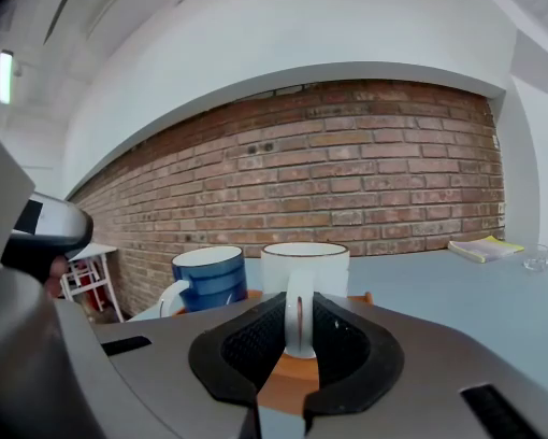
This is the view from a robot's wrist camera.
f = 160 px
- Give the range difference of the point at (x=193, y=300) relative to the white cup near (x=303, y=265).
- About 2.6 centimeters further away.
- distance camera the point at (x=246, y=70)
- About 45.5 centimeters from the camera.
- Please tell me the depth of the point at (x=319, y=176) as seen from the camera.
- Roughly 54.1 centimeters.
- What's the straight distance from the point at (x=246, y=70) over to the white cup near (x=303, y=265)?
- Looks like 66.7 centimeters.
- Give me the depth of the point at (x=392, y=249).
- That's 47.8 centimeters.
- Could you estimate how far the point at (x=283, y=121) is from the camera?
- 56.5 centimeters.
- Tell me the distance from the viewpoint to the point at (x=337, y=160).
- I'd say 51.7 centimeters.
